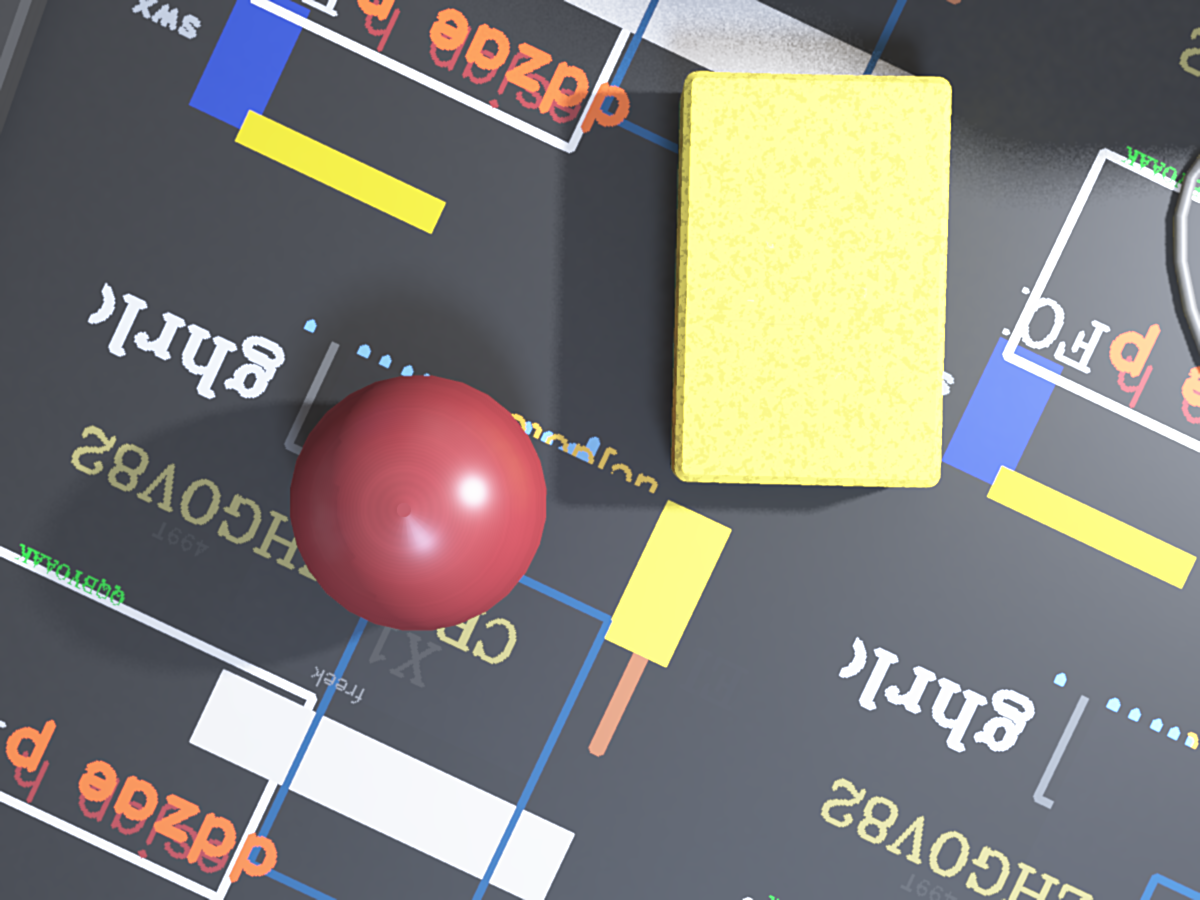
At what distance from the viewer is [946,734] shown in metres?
0.46

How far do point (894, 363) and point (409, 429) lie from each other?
0.13m

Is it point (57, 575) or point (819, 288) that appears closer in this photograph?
point (819, 288)

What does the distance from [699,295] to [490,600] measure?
97 mm

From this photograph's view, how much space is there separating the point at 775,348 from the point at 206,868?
217mm

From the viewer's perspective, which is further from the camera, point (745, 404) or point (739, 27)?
point (739, 27)

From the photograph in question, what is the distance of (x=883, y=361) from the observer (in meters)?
0.43

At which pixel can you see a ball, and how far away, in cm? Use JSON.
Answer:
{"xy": [418, 502], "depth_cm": 39.3}

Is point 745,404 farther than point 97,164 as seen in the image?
No

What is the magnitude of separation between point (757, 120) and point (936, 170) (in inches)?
1.92

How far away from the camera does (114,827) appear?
46.1cm

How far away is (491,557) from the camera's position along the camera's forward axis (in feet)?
1.32

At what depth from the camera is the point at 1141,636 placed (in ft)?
1.51

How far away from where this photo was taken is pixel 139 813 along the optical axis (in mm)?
461

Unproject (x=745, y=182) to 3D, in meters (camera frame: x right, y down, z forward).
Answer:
(0.038, -0.070, 0.427)

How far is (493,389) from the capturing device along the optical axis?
18.06 inches

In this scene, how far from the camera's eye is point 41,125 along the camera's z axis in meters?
0.46

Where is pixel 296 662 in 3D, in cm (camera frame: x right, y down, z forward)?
(-8.6, 6.0, 46.0)
